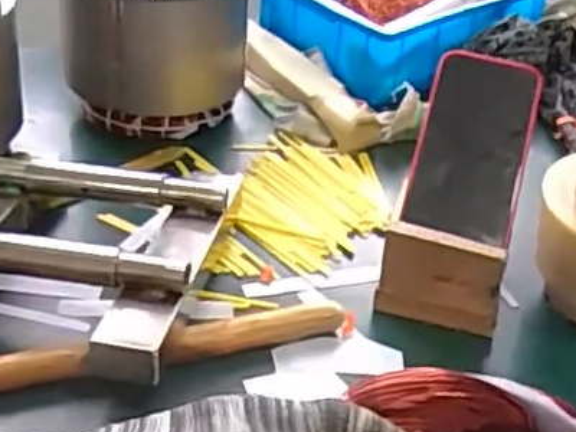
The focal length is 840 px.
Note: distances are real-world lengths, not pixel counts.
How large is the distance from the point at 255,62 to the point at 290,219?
0.226 meters

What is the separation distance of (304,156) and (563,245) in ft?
0.843

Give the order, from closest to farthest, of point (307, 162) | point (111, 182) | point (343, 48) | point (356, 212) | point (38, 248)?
point (38, 248), point (111, 182), point (356, 212), point (307, 162), point (343, 48)

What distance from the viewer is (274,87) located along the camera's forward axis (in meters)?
0.796

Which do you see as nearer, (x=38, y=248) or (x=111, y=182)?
(x=38, y=248)

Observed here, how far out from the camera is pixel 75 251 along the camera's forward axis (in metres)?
0.512

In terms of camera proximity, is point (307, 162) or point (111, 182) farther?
point (307, 162)

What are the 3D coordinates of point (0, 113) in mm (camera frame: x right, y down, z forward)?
(-208, -75, 627)

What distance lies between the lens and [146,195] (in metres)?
0.585

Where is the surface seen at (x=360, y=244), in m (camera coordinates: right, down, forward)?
(0.055, 0.021, 0.633)

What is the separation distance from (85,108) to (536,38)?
0.438 meters

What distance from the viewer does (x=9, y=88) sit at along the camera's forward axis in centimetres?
62.5

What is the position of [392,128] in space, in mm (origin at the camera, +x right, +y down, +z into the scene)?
(92, -77, 741)

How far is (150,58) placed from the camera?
77.5cm

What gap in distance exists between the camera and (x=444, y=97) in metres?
1.188

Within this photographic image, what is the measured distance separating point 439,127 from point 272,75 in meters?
0.479

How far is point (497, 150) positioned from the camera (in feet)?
3.971

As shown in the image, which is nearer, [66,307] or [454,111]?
[66,307]

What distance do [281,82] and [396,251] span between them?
30.5 centimetres

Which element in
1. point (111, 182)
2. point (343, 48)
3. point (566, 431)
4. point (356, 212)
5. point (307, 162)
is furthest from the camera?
point (343, 48)

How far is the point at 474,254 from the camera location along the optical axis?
53.2 centimetres

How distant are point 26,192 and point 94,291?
0.093 meters

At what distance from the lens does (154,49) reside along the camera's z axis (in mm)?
779
